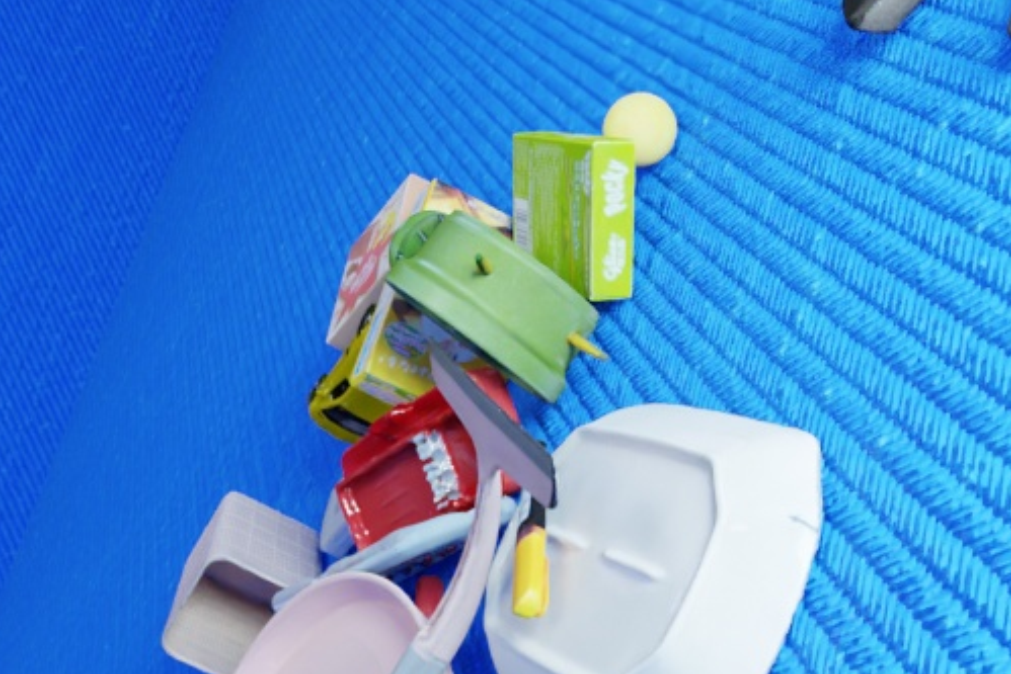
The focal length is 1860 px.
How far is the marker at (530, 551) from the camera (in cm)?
86.2
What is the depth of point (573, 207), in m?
1.04
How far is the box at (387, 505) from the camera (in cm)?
107.2
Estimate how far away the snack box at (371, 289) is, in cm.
113.4
